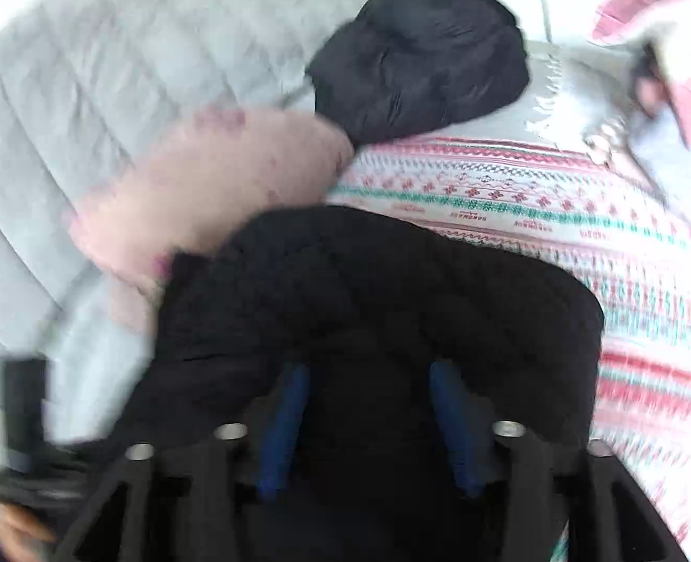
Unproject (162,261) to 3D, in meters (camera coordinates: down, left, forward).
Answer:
(-0.018, 0.166, 0.261)

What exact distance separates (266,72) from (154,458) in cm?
85.5

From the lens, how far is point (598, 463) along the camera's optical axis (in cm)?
5.1

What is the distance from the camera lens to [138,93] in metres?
0.464

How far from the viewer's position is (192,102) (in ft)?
1.835

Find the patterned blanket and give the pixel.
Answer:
(658, 311)

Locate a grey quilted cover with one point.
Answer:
[106,48]

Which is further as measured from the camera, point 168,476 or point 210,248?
point 210,248

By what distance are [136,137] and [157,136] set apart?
46 mm

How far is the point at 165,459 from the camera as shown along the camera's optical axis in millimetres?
67

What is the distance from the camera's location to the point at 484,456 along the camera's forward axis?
0.211 feet

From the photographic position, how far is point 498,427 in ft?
0.241

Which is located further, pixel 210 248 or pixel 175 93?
pixel 175 93

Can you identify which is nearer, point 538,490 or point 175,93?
point 538,490

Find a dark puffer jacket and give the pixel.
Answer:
(421,59)

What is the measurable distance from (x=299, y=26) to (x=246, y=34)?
0.654ft

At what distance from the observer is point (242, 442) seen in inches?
2.82

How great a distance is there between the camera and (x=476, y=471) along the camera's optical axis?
60 millimetres

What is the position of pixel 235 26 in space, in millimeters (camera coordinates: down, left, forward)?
(-625, 285, 582)

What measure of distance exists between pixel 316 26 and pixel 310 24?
0.029 meters

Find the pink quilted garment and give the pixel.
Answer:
(200,180)
